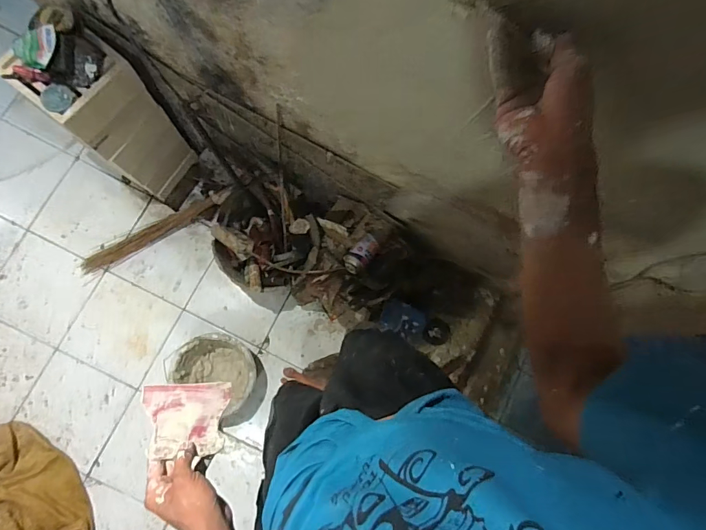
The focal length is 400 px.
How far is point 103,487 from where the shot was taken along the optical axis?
130.5cm

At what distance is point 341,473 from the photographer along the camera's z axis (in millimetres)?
432

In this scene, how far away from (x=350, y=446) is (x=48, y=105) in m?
0.940

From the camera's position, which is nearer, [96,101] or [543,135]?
[543,135]

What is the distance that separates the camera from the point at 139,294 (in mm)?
1404

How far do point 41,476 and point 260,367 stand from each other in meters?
0.748

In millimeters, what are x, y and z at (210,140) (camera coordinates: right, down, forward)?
(-395, -345, 1119)

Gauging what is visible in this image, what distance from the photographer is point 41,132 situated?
142.1 cm

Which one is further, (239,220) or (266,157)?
(239,220)

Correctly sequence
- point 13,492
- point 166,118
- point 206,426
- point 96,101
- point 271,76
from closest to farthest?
point 206,426
point 271,76
point 96,101
point 166,118
point 13,492

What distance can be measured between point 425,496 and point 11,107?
183.4cm

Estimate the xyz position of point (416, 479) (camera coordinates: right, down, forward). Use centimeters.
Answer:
(5.4, 18.2, 34.2)

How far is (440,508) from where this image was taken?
0.300 meters

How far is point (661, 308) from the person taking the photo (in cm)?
79.9

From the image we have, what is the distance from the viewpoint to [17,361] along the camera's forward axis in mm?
1334

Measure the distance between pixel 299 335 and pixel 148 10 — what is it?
1008 mm

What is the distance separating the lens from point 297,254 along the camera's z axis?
49.43 inches

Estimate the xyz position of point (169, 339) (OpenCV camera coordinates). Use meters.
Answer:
(-0.632, 0.257, 1.385)

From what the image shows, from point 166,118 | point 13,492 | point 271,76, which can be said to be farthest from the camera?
point 13,492

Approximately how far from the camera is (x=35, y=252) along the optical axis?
1.379 meters

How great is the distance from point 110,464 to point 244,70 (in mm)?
1292

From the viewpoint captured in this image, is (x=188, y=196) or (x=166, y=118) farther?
(x=188, y=196)

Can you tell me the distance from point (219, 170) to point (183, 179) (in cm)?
16.4
